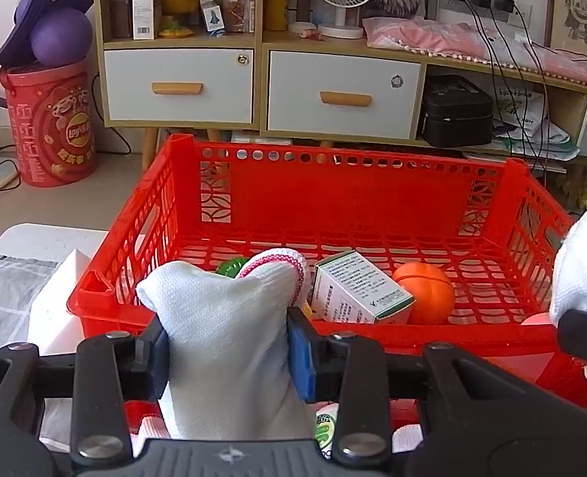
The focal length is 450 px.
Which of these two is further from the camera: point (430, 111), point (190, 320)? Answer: point (430, 111)
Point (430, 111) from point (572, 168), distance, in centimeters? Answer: 61.5 centimeters
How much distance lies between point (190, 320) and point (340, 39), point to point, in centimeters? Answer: 108.6 centimeters
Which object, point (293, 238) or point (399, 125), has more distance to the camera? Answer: point (399, 125)
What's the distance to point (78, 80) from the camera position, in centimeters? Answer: 106.1 centimeters
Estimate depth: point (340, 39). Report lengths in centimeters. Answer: 105.8 centimeters
